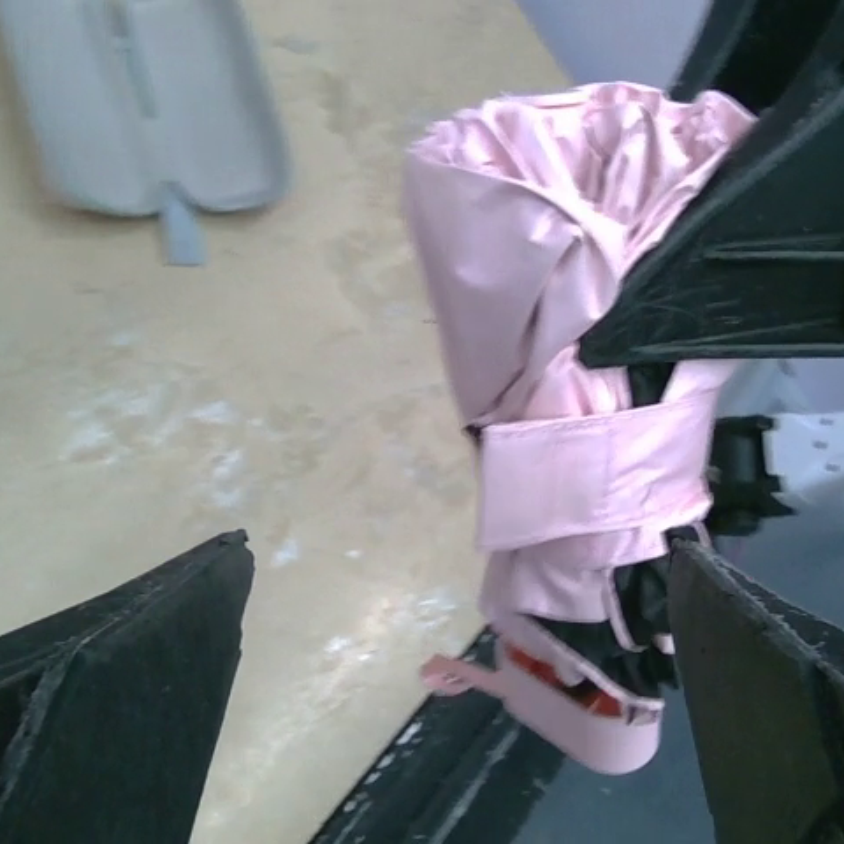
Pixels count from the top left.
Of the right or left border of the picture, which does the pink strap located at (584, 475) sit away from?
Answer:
left
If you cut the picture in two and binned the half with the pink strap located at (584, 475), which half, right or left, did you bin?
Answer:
right
